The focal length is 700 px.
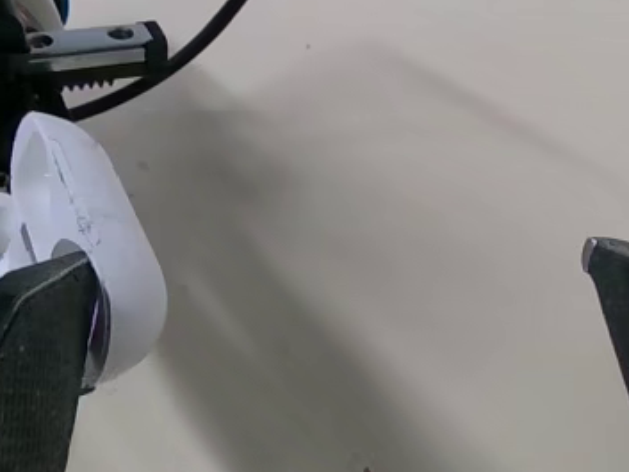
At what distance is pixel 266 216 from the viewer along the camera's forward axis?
0.259 m

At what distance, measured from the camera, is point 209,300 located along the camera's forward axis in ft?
0.808

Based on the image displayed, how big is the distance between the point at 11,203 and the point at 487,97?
0.612ft

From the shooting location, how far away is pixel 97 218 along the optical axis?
10.2 cm

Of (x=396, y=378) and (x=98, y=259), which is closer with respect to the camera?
(x=98, y=259)

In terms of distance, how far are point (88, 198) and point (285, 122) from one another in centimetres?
18.3

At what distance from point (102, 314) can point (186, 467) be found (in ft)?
0.431

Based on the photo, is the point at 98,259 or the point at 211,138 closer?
the point at 98,259

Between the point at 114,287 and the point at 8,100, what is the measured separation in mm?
84

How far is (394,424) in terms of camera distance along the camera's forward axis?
0.662ft

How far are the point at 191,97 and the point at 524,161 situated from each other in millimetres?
145

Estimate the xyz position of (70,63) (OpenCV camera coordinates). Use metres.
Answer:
(-0.059, -0.041, 0.163)

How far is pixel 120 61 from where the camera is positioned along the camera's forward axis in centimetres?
17.0

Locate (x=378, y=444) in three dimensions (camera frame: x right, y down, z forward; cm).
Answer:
(1.8, 5.9, 20.0)

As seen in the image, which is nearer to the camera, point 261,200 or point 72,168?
point 72,168

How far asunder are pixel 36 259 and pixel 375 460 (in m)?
0.118

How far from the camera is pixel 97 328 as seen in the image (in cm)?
9.7

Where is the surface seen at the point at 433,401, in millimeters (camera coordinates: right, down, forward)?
(34, 47, 202)

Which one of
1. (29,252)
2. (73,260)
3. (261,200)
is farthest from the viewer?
(261,200)

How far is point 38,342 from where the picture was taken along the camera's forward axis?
77 mm

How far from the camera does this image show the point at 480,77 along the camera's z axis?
26.8 cm

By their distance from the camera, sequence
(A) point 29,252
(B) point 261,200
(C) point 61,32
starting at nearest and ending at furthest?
1. (A) point 29,252
2. (C) point 61,32
3. (B) point 261,200

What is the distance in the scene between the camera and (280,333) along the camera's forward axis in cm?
23.1
